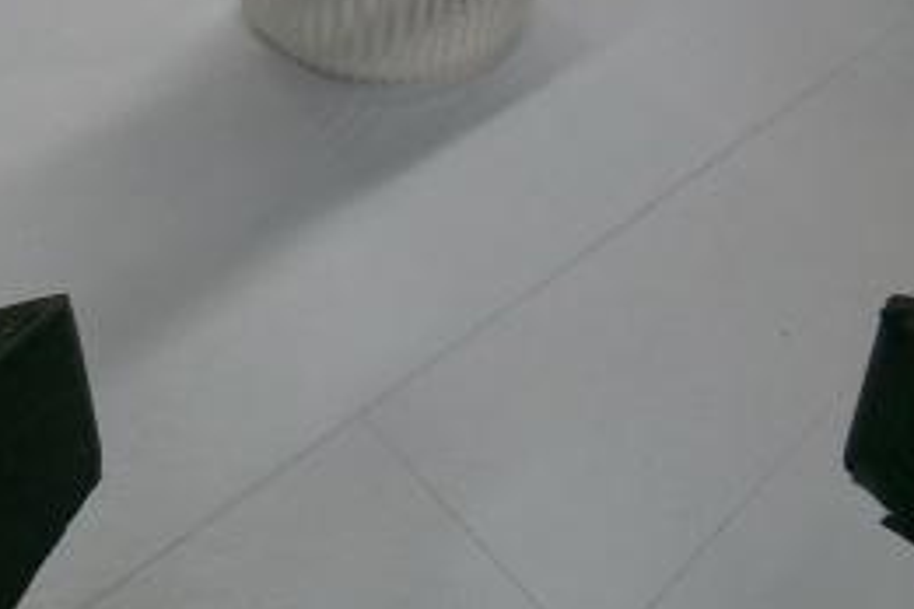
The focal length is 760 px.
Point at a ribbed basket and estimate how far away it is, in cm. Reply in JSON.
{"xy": [390, 15], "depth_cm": 26.1}
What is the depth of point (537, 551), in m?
0.204
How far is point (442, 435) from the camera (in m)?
0.218
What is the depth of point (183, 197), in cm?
24.9
